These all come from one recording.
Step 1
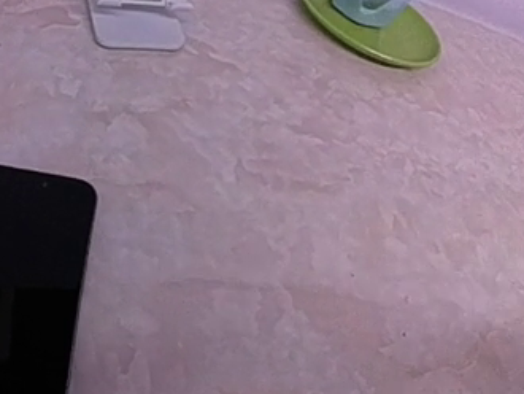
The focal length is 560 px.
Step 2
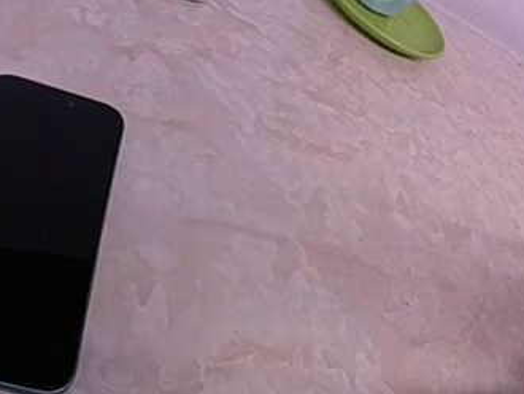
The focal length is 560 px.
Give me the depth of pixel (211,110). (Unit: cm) Roughly 32.3 centimeters
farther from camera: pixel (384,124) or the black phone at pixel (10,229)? Pixel (384,124)
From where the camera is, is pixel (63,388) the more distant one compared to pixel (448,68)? No
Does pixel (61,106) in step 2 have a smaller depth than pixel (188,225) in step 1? Yes
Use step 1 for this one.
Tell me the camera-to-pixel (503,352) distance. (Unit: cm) Roughly 32.7 centimeters
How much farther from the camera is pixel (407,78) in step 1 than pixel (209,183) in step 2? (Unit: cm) 20.4 centimeters
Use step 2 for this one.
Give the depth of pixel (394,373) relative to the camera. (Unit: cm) Roughly 27.8 centimeters
